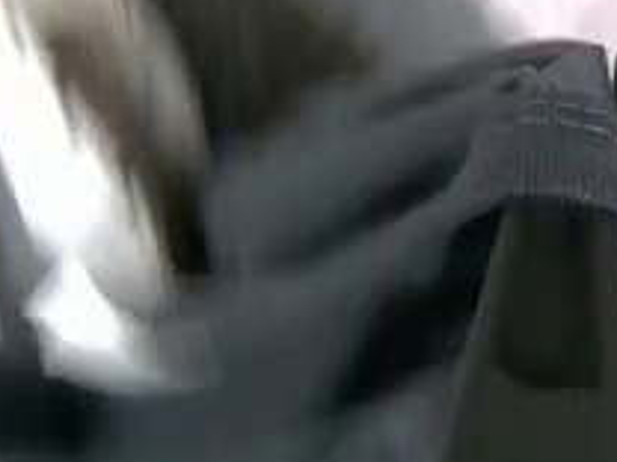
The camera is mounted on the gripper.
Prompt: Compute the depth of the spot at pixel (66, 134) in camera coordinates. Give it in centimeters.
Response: 37.3 cm

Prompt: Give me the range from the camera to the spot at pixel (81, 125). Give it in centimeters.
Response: 37.5 cm

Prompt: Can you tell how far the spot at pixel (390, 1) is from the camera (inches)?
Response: 27.7 in

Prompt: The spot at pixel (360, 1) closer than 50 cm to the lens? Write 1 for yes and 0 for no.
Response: 0

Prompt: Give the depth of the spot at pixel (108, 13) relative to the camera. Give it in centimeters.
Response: 38.2 cm

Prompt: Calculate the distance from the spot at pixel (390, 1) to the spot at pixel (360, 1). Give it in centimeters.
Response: 4.0 cm

